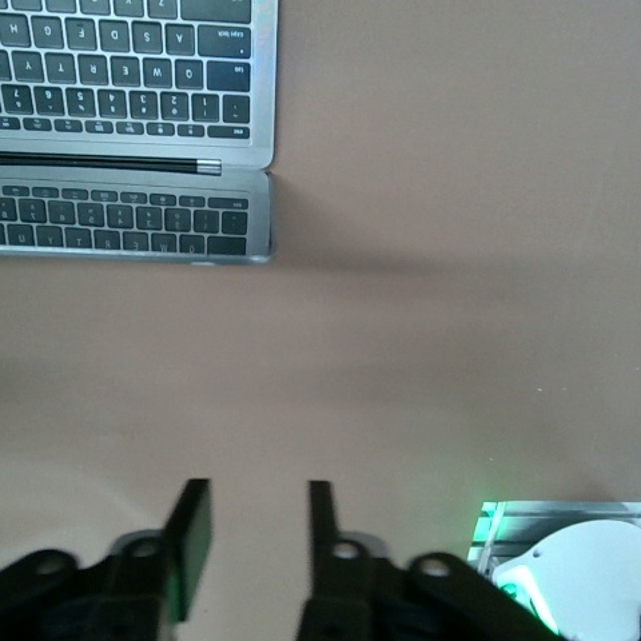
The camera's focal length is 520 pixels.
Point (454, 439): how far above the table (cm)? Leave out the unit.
0.0
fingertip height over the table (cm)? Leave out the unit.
23.1
